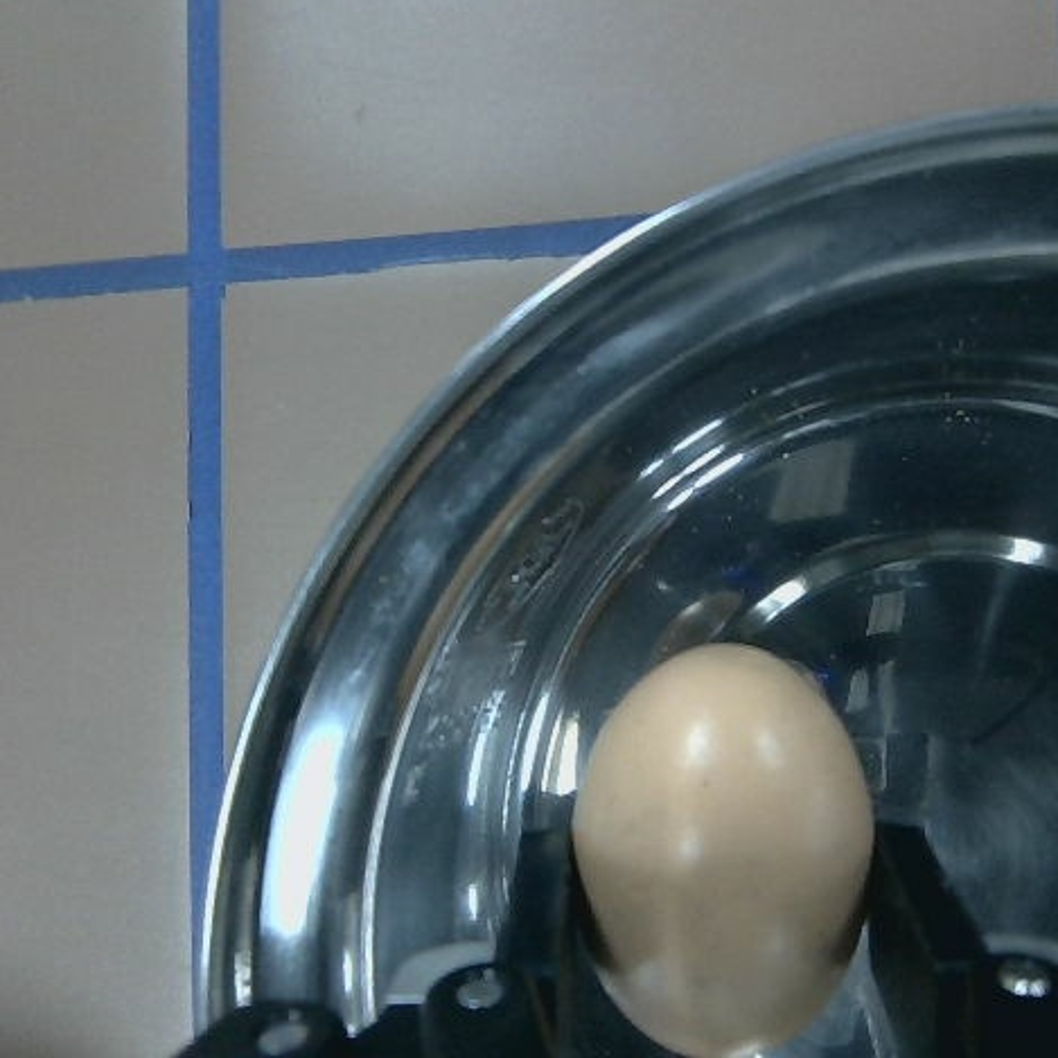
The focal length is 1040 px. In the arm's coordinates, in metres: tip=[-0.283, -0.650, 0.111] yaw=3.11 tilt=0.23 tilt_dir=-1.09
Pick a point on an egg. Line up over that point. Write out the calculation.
Egg: at (725, 804)
Spot straight below the gripper: (718, 894)
Error right in the image ≈ 0.001 m
Error up in the image ≈ 0.017 m
Image right, in the arm's axes = (cos(yaw), sin(yaw)) = (cos(3.11), sin(3.11)) = (-1.000, 0.032)
Image up, in the arm's axes = (-sin(yaw), cos(yaw)) = (-0.032, -1.000)
Move = error right × image right + error up × image up = 0.001 × (-1.000, 0.032) + 0.017 × (-0.032, -1.000) = (-0.002, -0.017) m
Goal = tip + move = (-0.283, -0.650) + (-0.002, -0.017) = (-0.285, -0.667) m
Distance to move = √((-0.002)² + (-0.017)²) = 0.017 m
Lined up to begin with (within 0.02 m)? 0.017 < 0.02, so yes
